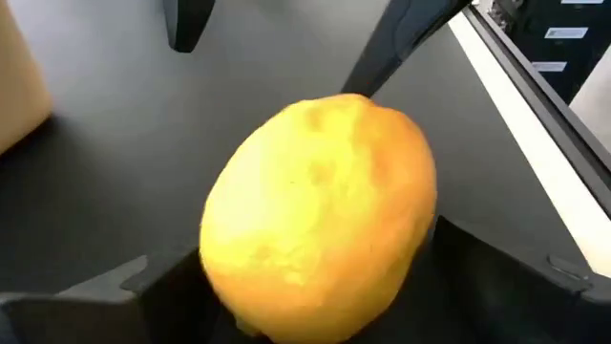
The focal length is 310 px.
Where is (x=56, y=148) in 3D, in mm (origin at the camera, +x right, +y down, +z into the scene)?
(-123, -13, 150)

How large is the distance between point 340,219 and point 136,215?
9.1 cm

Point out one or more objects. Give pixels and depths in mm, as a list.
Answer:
- lemon (320, 220): 67 mm

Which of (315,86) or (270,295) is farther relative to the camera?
(315,86)

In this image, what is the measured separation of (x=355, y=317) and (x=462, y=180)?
86 mm

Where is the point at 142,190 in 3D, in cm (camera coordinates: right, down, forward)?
(-7.0, 0.7, 13.0)

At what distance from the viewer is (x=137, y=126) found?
162mm

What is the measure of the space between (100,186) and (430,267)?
136 millimetres

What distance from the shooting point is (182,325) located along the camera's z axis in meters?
0.07

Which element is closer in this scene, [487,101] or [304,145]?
[304,145]

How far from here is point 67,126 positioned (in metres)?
0.16

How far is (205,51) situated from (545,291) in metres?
0.24

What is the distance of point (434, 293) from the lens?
9.8 centimetres

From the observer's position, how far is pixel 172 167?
5.50 inches

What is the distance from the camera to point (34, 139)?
0.16 metres

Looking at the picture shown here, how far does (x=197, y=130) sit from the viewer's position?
0.16m

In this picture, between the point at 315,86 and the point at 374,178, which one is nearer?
the point at 374,178

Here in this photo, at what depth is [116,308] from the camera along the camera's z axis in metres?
0.05
